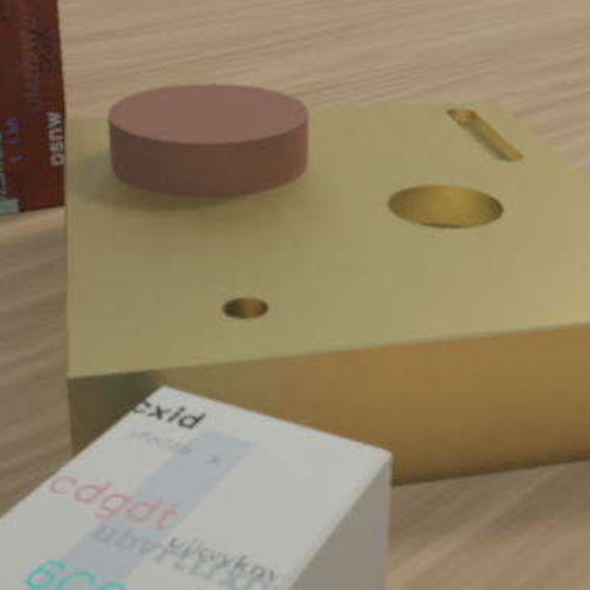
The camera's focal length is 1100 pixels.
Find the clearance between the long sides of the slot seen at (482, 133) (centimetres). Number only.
0.8
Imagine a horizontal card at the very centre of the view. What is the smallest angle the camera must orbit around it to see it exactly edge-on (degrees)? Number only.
27
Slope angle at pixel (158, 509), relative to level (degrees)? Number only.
0
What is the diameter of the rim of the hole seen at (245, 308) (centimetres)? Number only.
0.8
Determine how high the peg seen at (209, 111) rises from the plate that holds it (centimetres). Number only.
1.3
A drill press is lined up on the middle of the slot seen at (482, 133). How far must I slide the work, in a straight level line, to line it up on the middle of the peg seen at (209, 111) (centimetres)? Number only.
7.6
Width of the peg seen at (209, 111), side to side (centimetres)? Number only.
4.8
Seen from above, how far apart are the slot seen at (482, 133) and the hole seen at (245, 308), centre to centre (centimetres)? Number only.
12.0
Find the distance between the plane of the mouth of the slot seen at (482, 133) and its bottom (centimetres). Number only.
0.4
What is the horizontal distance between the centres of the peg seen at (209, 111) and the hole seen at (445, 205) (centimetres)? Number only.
6.2
